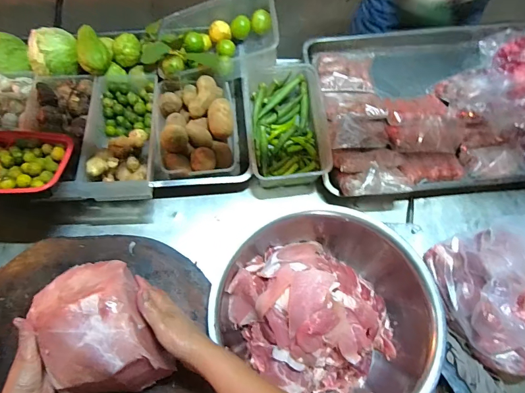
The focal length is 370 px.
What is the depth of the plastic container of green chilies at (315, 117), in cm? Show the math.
Endpoints: (287, 62), (287, 186)
Actual size ~ 26.8 cm
Size in the image = 186 - 62 = 124 px
Distance from the camera = focal length * actual size / size in the image = 370 * 26.8 / 124 = 80.0 cm
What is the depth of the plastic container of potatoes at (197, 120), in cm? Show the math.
Endpoints: (199, 76), (198, 176)
Actual size ~ 20.7 cm
Size in the image = sqrt((199 - 198)**2 + (176 - 76)**2) = 100 px
Distance from the camera = focal length * actual size / size in the image = 370 * 20.7 / 100 = 76.6 cm
